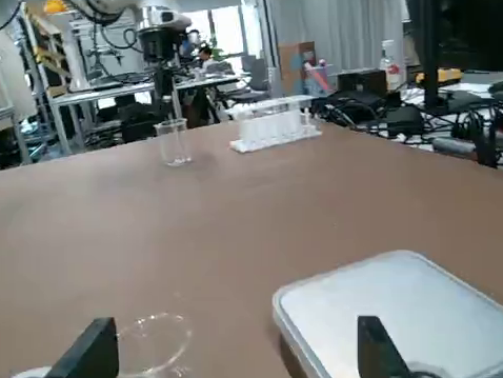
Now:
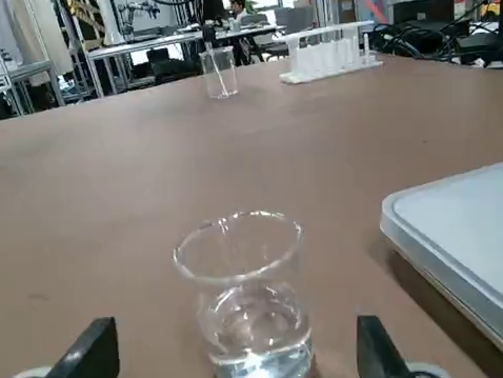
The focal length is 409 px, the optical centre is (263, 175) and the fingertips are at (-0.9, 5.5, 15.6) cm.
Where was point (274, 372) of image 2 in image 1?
out of view
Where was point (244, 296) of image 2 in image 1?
out of view
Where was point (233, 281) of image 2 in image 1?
[140, 376]
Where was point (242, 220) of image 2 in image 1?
[155, 322]
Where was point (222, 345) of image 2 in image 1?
out of view
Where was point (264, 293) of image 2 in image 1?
[173, 375]
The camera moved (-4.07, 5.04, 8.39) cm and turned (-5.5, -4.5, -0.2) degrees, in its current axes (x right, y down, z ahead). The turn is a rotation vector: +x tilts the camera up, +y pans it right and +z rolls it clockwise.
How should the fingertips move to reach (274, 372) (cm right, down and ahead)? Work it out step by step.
Same point in image 1: out of view, so can't triangulate
Depth by eye ≈ 18.4 cm
Right of the camera = (x - centre x) · depth / focal length = (274 - 263) · 18.4 / 409 = 0.5 cm
Down from the camera = (y - centre y) · depth / focal length = (372 - 175) · 18.4 / 409 = 8.9 cm
From the fingertips = (right, down, depth) - fingertips = (0.5, 8.9, 18.4) - (-0.9, 5.5, 15.6) = (1.4, 3.4, 2.8) cm
Between the fingers? no
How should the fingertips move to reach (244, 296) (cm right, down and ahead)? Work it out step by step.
Same point in image 1: out of view, so can't triangulate
Depth by eye ≈ 17.2 cm
Right of the camera = (x - centre x) · depth / focal length = (244 - 263) · 17.2 / 409 = -0.8 cm
Down from the camera = (y - centre y) · depth / focal length = (296 - 175) · 17.2 / 409 = 5.1 cm
From the fingertips = (right, down, depth) - fingertips = (-0.8, 5.1, 17.2) - (-0.9, 5.5, 15.6) = (0.1, -0.4, 1.6) cm
Between the fingers? no
